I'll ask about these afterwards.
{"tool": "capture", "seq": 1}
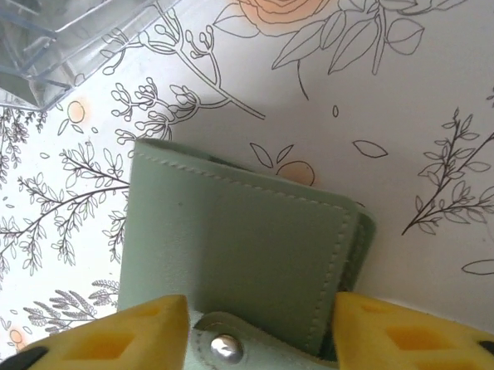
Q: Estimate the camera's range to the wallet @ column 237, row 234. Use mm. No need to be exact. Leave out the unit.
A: 93
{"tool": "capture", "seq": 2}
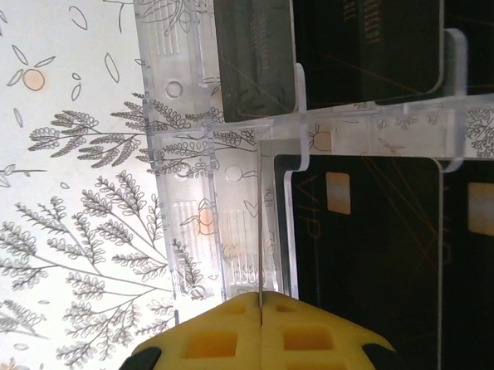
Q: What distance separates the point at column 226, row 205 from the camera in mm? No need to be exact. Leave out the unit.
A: 156
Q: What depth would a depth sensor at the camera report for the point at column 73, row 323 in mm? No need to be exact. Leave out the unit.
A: 164
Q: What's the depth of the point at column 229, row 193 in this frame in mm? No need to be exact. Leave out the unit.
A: 155
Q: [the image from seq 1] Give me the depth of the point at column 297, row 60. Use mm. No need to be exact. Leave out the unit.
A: 96
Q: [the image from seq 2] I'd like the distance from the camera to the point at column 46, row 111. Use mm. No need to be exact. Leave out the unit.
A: 148
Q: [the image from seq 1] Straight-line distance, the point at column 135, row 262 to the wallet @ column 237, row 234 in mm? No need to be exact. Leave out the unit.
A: 41
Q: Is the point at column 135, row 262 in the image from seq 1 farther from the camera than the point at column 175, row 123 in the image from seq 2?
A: Nope.
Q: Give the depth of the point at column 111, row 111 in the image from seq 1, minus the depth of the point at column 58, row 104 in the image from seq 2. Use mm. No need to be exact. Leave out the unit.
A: -22
